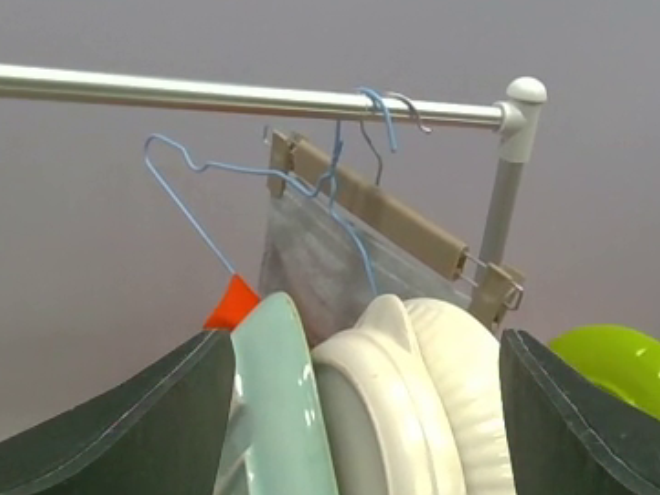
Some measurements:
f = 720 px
Checking: how far is the spot at (467, 48) from my camera right now? Reply in plain English. It's 72.8 centimetres away.
What's the z-distance of the spot at (454, 344) from the camera? Reply in plain English. 31.6 centimetres or so.
Estimate the true distance between the spot at (386, 86) and the spot at (183, 172). Reply in plain English. My estimate is 22.3 centimetres.
Is it the spot at (386, 86) or the spot at (534, 92) that's closer to the camera? Reply in plain English. The spot at (534, 92) is the nearer one.
What is the depth value of the spot at (189, 216)? Reply in plain English. Around 74.2 centimetres.
